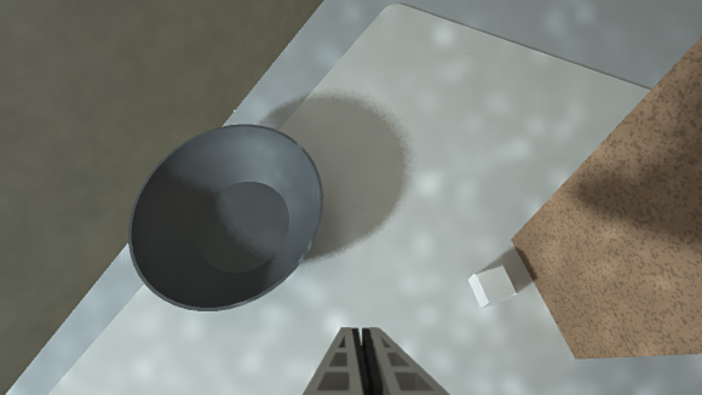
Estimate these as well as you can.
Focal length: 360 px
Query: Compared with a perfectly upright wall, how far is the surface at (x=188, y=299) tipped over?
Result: 33°
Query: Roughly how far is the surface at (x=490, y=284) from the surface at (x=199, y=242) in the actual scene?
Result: 22 centimeters
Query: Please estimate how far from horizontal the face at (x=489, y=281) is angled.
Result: 0°
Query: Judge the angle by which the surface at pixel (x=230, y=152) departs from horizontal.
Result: 46°
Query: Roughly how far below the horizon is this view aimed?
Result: 64°
